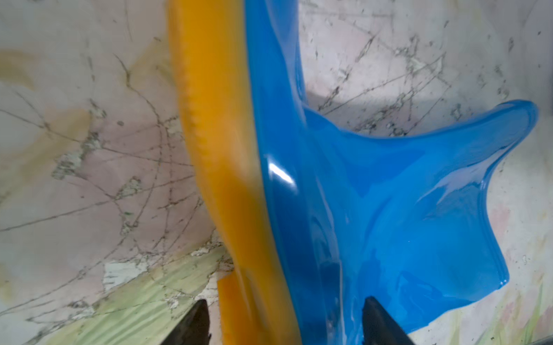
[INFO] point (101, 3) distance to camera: 0.104 m
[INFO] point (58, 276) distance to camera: 0.113 m
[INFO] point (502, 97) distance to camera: 0.216 m
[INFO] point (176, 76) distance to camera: 0.114 m
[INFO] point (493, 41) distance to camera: 0.198 m
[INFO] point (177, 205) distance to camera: 0.126 m
